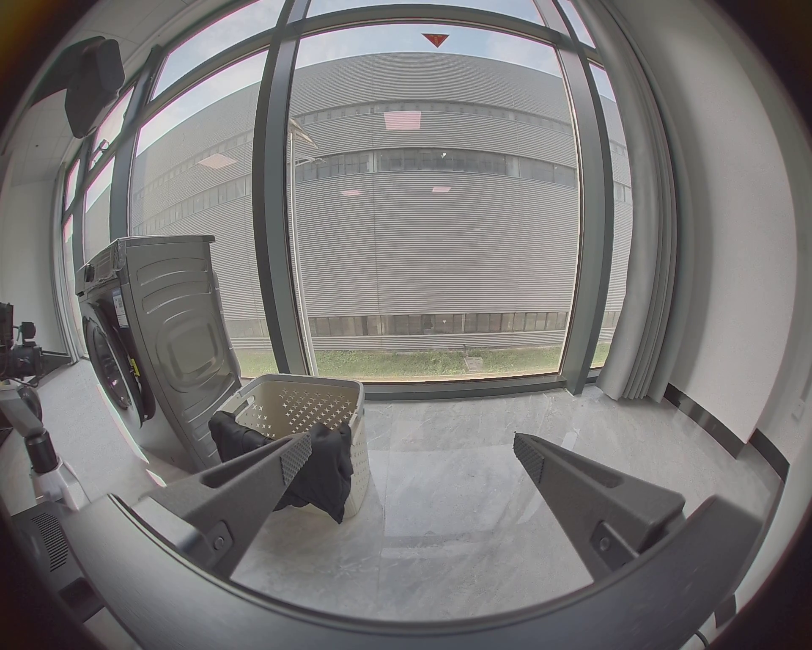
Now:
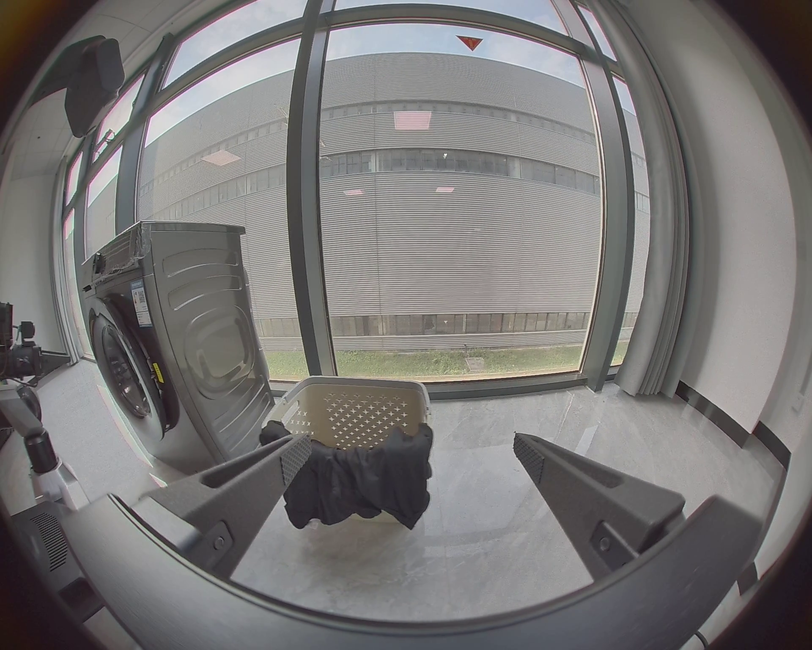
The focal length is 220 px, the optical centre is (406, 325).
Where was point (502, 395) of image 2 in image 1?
[472, 397]
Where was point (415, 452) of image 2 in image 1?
[325, 447]
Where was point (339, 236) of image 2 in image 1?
[304, 240]
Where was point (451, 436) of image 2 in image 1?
[410, 437]
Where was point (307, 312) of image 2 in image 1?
[273, 313]
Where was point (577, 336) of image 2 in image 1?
[555, 337]
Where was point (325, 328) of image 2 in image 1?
[295, 329]
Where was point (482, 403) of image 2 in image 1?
[449, 404]
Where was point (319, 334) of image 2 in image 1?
[287, 334]
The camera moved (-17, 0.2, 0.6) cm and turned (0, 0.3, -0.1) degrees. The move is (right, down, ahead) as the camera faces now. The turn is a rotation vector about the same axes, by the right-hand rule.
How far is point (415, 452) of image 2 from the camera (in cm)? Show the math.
In image 1: (325, 447)
Lens distortion: too large to triangulate
Estimated depth ≈ 36.1 cm
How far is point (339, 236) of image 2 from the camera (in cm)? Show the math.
In image 1: (304, 240)
Lens distortion: too large to triangulate
Estimated depth ≈ 88.8 cm
